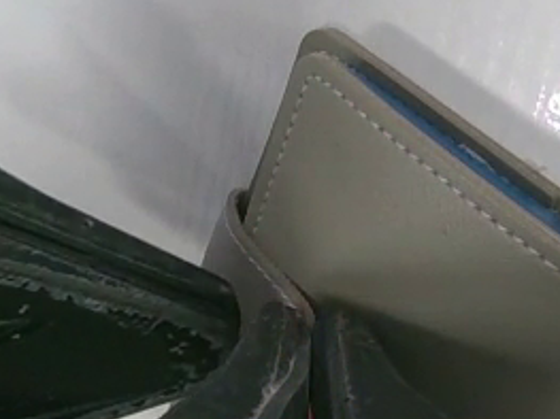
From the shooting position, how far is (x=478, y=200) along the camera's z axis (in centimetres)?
12.0

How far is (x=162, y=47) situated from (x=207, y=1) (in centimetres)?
1.9

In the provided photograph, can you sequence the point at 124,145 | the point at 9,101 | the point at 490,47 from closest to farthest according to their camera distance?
the point at 490,47
the point at 124,145
the point at 9,101

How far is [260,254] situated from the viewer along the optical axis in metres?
0.15

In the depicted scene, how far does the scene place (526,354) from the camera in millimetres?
122

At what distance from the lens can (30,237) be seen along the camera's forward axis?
0.436ft

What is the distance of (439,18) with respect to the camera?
5.34 inches

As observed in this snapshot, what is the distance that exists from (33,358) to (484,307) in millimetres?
72

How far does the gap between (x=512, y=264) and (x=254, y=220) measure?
0.176 ft

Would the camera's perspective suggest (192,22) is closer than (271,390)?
No

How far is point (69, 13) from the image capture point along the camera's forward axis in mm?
211

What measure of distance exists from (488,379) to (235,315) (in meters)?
0.05

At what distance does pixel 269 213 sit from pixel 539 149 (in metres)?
0.05

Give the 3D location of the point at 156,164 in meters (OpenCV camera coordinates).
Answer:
(-0.029, -0.010, 0.200)

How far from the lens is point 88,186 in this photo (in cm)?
22.4

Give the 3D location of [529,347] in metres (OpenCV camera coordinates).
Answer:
(0.038, 0.021, 0.122)

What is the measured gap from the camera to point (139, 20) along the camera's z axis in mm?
192

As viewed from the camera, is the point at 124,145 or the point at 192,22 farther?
the point at 124,145

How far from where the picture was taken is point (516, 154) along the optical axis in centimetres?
13.1

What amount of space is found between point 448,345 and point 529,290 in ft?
0.06

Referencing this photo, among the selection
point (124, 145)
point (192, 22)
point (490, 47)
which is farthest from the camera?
point (124, 145)

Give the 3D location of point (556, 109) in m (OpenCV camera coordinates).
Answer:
(0.044, -0.015, 0.125)
